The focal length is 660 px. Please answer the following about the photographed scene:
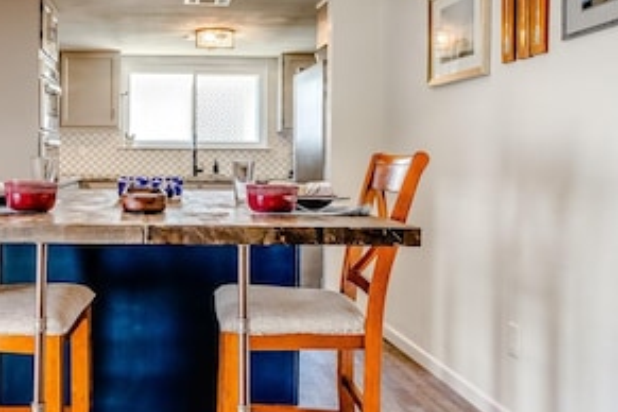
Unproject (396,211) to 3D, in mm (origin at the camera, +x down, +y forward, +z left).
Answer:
(10, 1772, -212)

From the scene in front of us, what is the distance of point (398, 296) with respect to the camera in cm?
384

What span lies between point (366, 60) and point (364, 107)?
11.5 inches

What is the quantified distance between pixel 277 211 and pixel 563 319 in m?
1.20

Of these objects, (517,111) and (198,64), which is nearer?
(517,111)

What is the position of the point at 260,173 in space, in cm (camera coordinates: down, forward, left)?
(-35, 687, 54)

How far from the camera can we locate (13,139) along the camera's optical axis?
13.1 ft

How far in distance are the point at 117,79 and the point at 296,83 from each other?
2.05 metres

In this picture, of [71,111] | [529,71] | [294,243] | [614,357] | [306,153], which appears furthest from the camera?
[71,111]

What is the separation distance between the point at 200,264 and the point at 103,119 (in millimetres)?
4367

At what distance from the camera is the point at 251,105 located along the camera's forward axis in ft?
23.5

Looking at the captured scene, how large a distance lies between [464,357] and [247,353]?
1.70m

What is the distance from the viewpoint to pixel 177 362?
2461 mm

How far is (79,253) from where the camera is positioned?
2.32m

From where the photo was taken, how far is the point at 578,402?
2.32m

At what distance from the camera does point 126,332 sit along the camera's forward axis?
240 centimetres

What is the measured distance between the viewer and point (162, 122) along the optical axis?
704 centimetres

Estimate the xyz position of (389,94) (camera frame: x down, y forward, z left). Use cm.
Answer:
(-67, 405, -46)

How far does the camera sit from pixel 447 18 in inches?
127

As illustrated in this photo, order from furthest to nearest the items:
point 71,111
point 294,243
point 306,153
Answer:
1. point 71,111
2. point 306,153
3. point 294,243

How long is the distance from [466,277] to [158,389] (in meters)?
1.44

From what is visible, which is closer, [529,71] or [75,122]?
[529,71]

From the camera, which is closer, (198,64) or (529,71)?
(529,71)
